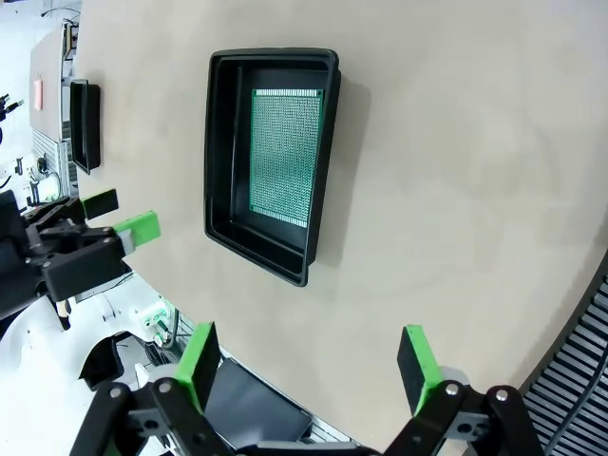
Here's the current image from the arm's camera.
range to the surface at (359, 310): 0.294 m
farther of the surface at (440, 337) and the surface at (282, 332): the surface at (282, 332)
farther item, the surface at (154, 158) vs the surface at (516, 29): the surface at (154, 158)
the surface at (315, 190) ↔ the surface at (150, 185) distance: 0.312 m
